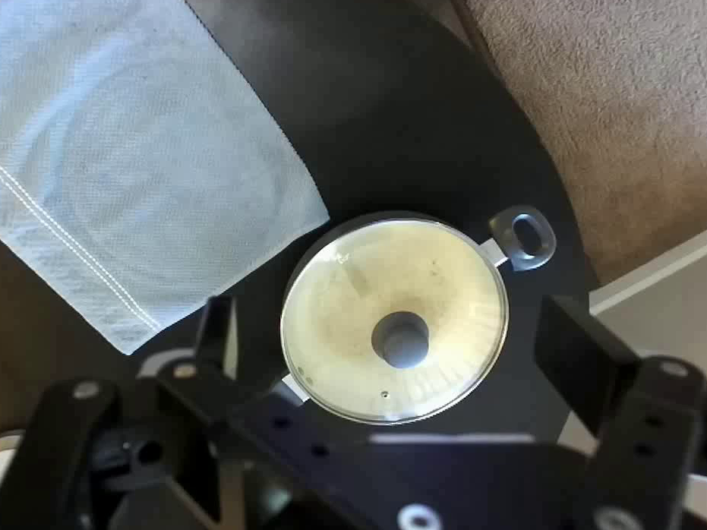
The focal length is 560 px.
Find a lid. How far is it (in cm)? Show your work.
Position in the image: (393, 316)
Edge pixels: (290, 370), (498, 273)
Size in pixels = √((498 - 290)² + (370 - 273)²) = 230 px
Actual size ≈ 27.2 cm
Depth = focal length × actual size / size in pixels = 560 × 27.2 / 230 = 66.2 cm
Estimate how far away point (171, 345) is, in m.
0.728
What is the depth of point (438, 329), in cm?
73.9
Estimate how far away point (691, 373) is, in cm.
11.4
